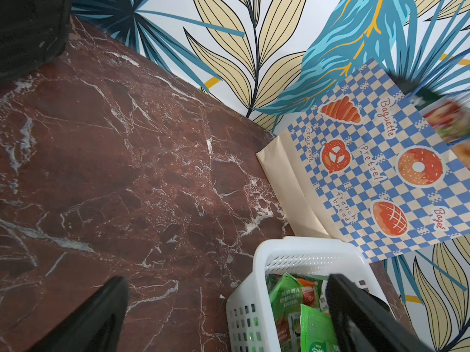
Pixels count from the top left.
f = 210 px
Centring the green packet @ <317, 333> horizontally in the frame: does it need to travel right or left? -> Left.
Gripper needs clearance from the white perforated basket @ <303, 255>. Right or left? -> Left.
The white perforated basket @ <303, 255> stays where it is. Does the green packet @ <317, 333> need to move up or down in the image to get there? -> Up.
